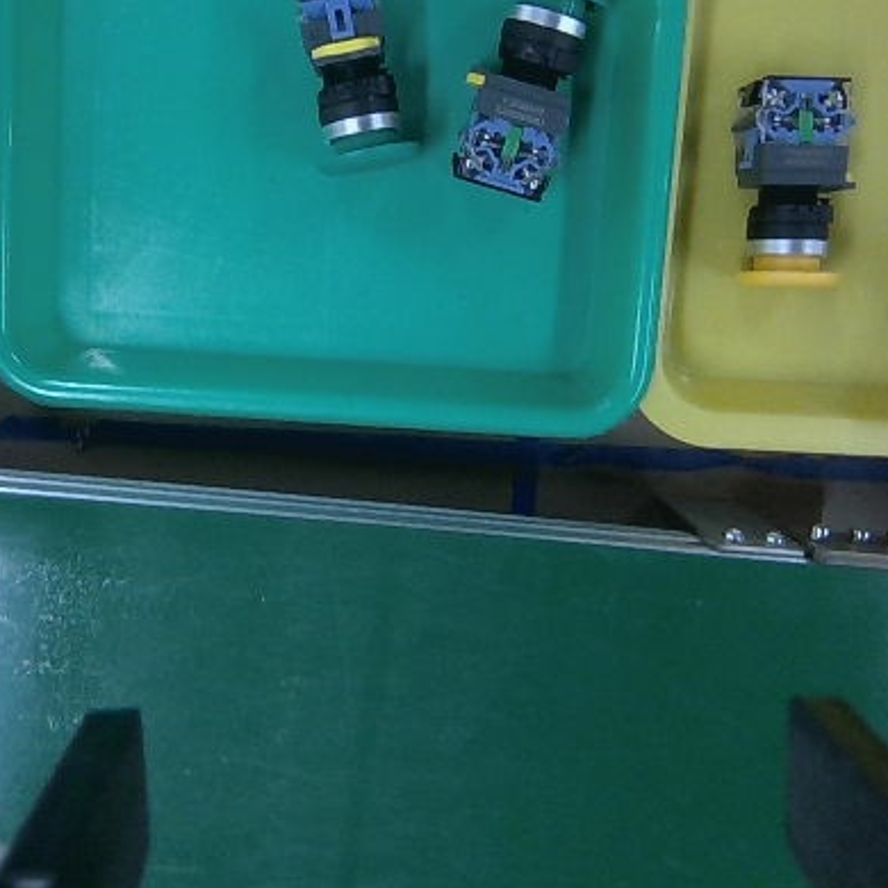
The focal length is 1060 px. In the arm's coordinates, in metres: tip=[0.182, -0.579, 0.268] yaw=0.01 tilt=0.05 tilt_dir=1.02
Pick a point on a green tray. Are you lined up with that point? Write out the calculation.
Green tray: at (185, 260)
Going straight down, the gripper lands at: (395, 442)
Gap right in the picture ≈ -0.080 m
Gap up in the picture ≈ 0.075 m
Picture right, in the arm's axes = (cos(yaw), sin(yaw)) = (cos(0.01), sin(0.01)) = (1.000, 0.010)
Picture up, in the arm's axes = (-sin(yaw), cos(yaw)) = (-0.010, 1.000)
Move = gap right × picture right + gap up × picture up = -0.080 × (1.000, 0.010) + 0.075 × (-0.010, 1.000) = (-0.081, 0.074) m
Target = tip + move = (0.182, -0.579) + (-0.081, 0.074) = (0.101, -0.505) m
Distance to move = √((-0.081)² + 0.074²) = 0.110 m
Lined up (within 0.02 m)? 0.110 ≥ 0.02, so no
